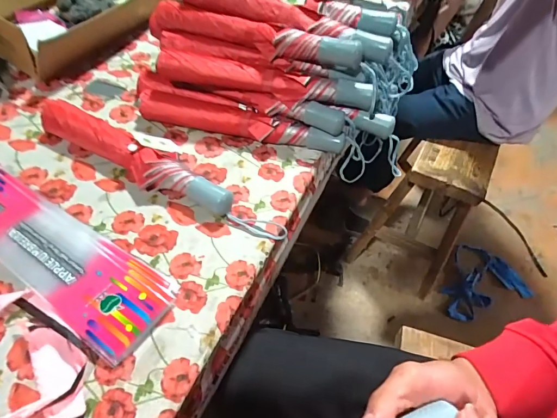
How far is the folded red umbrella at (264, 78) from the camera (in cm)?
57.9
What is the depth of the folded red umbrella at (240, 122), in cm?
61.8
